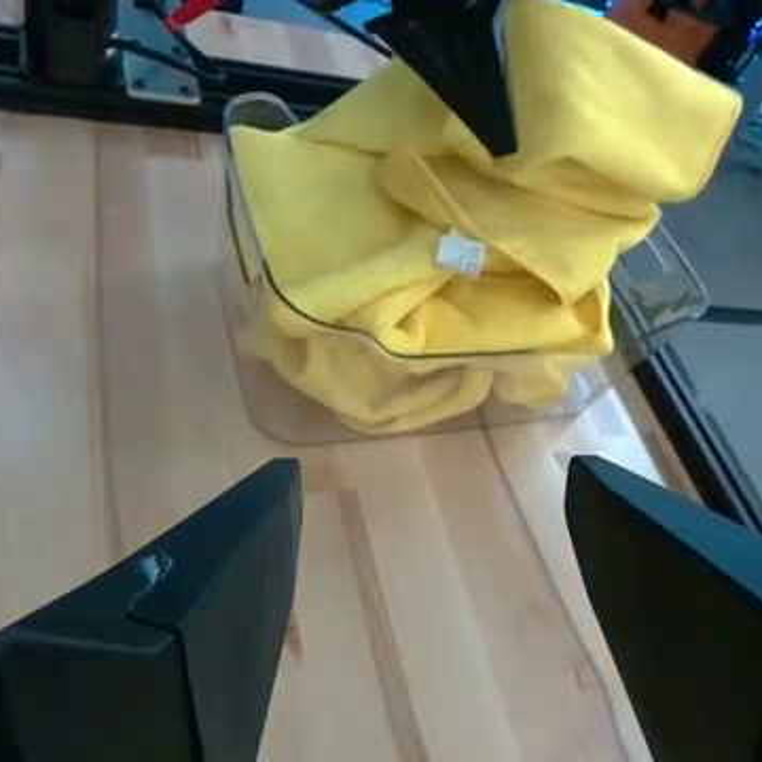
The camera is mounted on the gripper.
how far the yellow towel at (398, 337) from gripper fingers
Approximately 0.208m.
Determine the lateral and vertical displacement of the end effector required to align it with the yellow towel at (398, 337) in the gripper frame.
Left: 0.006m and down: 0.039m.
